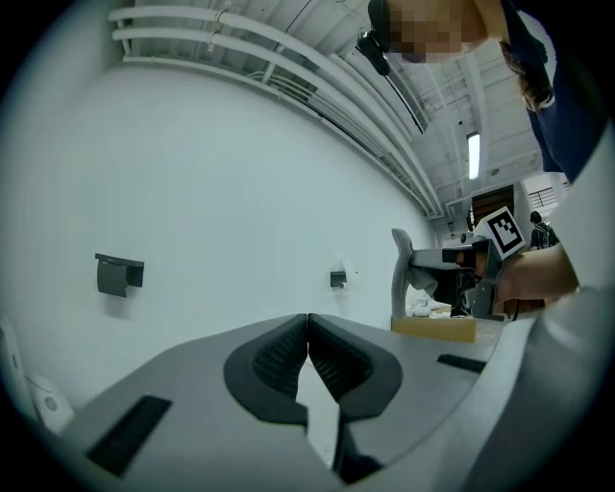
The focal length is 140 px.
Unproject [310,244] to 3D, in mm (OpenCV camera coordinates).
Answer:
(26, 7, 947)

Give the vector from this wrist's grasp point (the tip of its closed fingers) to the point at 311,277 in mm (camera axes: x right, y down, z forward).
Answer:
(23, 160, 793)

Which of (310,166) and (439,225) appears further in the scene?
(439,225)

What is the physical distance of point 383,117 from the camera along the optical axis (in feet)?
3.69

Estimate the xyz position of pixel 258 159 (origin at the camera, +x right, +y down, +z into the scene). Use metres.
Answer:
(-0.314, -0.545, 0.834)

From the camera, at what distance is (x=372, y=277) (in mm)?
1274

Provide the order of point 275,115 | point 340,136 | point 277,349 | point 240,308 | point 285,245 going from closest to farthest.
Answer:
point 277,349
point 240,308
point 285,245
point 275,115
point 340,136

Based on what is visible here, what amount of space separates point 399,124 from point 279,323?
212.6 cm

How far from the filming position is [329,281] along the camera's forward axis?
973 mm

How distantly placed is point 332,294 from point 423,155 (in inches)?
105.82

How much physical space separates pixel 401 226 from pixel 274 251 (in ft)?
6.50

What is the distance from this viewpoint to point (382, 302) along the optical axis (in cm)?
131.2

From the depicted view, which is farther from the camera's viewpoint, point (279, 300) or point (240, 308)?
point (279, 300)

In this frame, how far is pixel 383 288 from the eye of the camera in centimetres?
135.9

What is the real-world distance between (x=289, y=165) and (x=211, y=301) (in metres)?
0.97

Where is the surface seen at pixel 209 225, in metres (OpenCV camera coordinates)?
(-0.467, -0.088, 0.625)

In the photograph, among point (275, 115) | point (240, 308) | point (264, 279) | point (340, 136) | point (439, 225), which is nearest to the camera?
point (240, 308)

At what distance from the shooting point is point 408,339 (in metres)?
0.06

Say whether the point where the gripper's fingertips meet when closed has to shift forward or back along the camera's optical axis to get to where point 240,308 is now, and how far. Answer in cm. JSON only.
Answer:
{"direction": "forward", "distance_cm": 52.3}

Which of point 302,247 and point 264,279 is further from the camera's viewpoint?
point 302,247

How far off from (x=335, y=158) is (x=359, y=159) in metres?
0.51

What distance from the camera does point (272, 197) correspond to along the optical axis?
0.85 meters

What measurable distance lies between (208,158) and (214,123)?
30.8cm

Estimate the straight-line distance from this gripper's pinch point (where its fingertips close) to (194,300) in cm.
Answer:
68.3

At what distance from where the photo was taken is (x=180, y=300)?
48.9 cm

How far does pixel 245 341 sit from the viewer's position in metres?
0.07

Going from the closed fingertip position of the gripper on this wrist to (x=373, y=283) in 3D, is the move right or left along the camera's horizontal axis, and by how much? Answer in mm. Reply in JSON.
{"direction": "right", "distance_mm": 615}
